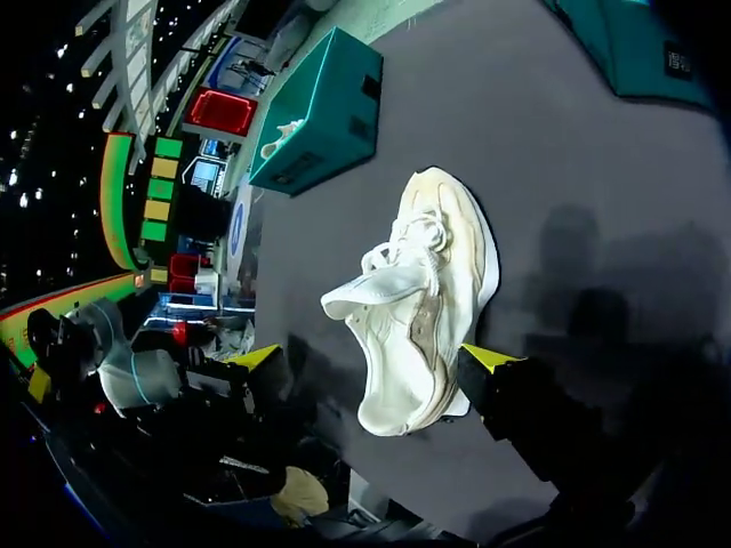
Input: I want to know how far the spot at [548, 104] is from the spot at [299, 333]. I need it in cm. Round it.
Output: 64cm
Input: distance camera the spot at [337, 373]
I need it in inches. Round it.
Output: 17in
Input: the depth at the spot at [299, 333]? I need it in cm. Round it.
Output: 55cm
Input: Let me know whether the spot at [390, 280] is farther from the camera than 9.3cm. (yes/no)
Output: Yes
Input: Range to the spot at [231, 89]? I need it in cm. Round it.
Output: 509cm
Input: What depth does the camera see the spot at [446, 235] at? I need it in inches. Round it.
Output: 8in
